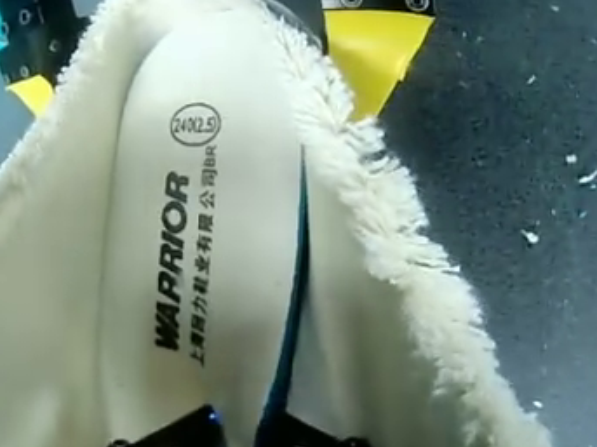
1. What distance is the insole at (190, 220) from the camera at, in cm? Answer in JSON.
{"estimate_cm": 9.6}
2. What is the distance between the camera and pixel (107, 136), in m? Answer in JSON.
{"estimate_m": 0.099}
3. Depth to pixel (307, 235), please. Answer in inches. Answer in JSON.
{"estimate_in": 3.5}
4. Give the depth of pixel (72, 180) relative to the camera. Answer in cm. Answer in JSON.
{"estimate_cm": 9.0}
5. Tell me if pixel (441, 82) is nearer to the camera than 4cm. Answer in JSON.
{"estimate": false}
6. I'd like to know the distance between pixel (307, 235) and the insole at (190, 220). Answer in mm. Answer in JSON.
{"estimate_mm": 32}
